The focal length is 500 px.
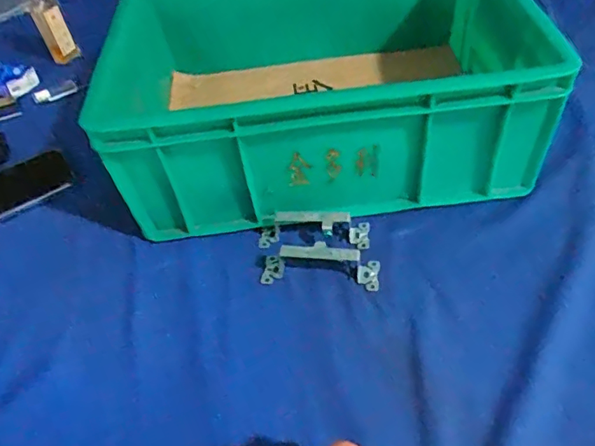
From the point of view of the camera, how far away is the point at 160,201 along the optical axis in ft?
1.53

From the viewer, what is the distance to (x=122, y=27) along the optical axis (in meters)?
0.59

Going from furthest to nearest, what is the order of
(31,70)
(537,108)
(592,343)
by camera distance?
(31,70) → (537,108) → (592,343)

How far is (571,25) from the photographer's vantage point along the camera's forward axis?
0.67 m

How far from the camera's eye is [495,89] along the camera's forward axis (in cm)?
39.5

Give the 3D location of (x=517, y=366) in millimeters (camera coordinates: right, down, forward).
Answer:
(169, 110, 381)

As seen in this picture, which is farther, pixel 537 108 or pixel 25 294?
pixel 25 294

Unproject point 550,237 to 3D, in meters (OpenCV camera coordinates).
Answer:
(0.233, 0.013, 0.456)

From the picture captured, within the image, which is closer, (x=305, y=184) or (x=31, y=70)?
(x=305, y=184)

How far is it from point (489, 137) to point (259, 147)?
0.20m

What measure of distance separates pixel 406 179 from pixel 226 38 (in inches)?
13.73

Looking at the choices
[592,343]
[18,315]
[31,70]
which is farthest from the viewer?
[31,70]

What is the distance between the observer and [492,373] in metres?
0.38

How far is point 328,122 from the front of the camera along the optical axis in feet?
1.33

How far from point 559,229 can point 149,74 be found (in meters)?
0.55

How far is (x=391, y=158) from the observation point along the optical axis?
1.477 ft

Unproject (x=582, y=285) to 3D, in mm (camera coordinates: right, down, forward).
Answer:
(241, 53, 417)

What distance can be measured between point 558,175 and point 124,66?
1.782 feet

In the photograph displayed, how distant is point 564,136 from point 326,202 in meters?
0.28

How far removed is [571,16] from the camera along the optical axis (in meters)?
0.69

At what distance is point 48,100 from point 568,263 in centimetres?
63.0

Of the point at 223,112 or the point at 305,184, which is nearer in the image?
the point at 223,112

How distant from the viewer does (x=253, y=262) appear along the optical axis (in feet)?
1.53
